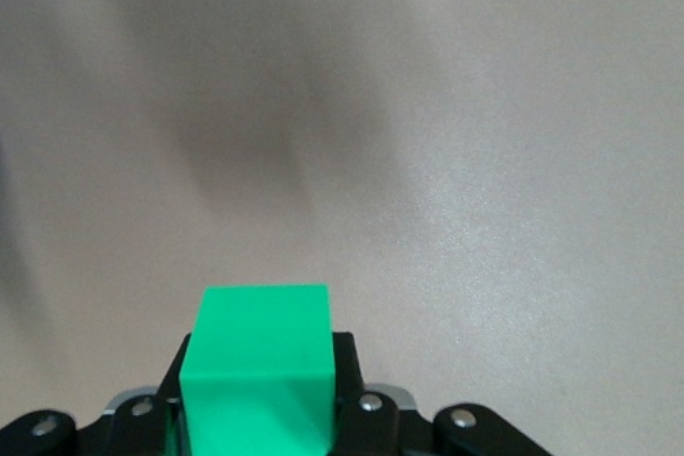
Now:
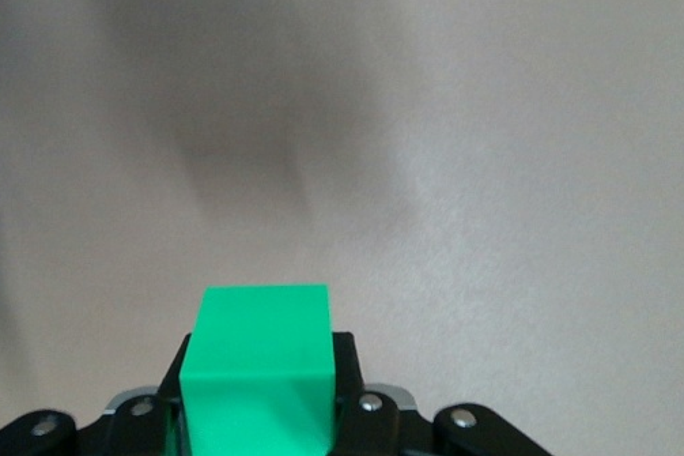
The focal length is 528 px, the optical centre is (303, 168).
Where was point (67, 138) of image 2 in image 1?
[69, 88]
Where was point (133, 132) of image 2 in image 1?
[134, 78]
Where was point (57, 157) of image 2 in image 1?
[60, 108]
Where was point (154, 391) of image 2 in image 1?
on the gripper
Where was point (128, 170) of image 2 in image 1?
[131, 117]
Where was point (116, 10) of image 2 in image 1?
out of view
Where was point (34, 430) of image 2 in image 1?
on the gripper
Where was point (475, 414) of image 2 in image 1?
on the gripper
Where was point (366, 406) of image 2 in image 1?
on the gripper
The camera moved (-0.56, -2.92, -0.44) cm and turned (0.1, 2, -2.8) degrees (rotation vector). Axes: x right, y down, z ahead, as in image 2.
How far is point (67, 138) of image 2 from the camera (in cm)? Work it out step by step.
Same point in image 1: (69, 88)
Lens distortion: small
Without the rotation = (69, 88) rotated by (-0.1, -2, 2.8) degrees = (51, 76)
Disparity in y = 76 - 138 = -62 px
Pixels from centre = 76 - 168 = -92 px
Depth = (focal length × move down - pixels from centre × move ahead) / disparity = (528 × (-2.92) - (-92) × (-0.44)) / (-62) = (-1541.76 - 40.48) / (-62) = -1582.24 / (-62) = 25.5 cm
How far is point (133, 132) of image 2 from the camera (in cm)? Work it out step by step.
Same point in image 1: (134, 78)
Lens distortion: small
Without the rotation = (134, 78) rotated by (-0.1, -2, 2.8) degrees = (118, 69)
Disparity in y = 69 - 132 = -63 px
Pixels from centre = 69 - 168 = -99 px
Depth = (focal length × move down - pixels from centre × move ahead) / disparity = (528 × (-2.92) - (-99) × (-0.44)) / (-63) = (-1541.76 - 43.56) / (-63) = -1585.32 / (-63) = 25.2 cm
